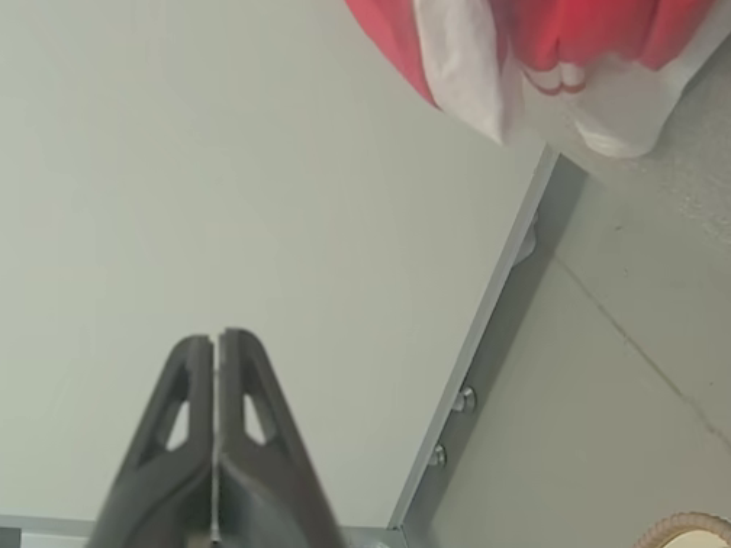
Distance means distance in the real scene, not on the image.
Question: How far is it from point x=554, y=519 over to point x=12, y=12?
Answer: roughly 773 mm

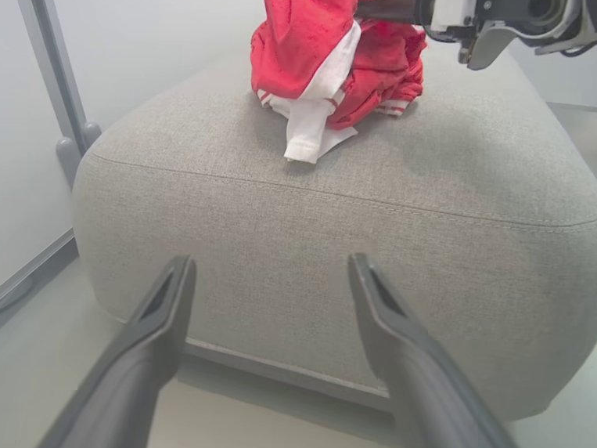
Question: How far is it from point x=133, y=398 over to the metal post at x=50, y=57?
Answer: roughly 711 mm

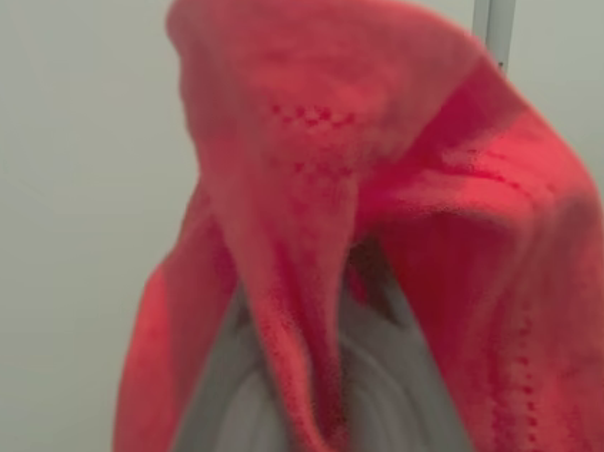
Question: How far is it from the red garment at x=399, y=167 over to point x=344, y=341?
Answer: roughly 23 mm

